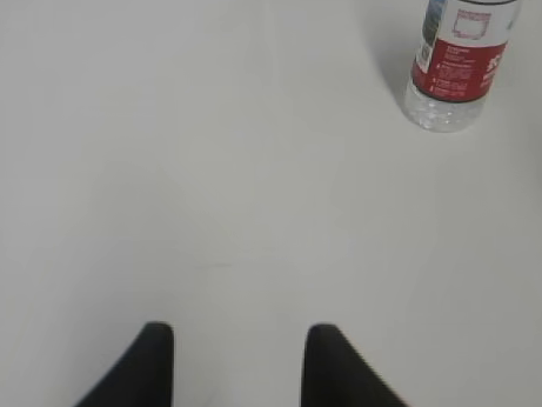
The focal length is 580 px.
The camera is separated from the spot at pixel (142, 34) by 580 mm.
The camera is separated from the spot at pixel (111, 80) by 532 mm.
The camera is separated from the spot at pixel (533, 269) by 397 mm.
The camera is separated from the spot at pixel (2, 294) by 382 mm.
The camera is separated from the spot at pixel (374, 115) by 499 mm.
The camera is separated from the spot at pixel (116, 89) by 523 mm.
